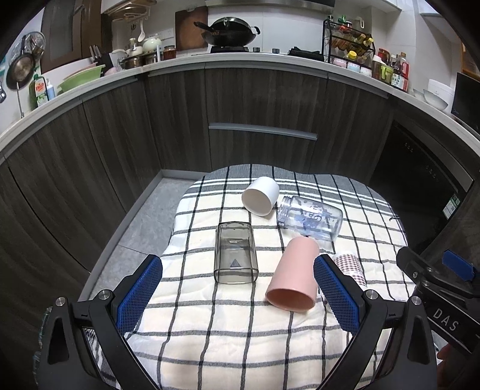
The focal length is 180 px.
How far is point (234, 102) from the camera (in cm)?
83.6
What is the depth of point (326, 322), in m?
0.223
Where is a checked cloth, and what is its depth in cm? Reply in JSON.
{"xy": [200, 333], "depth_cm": 21.9}
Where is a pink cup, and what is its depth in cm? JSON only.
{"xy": [292, 289], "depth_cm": 20.8}
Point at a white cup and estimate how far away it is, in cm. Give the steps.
Location: (259, 198)
Endpoints: (251, 212), (270, 178)
Size in the image = sqrt((270 - 251)^2 + (212 - 178)^2) = 39 px
Actual size ≈ 8.4 cm
Distance = focal length * actual size / size in the image = 180 * 8.4 / 39 = 38.8 cm
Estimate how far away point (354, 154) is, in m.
0.872
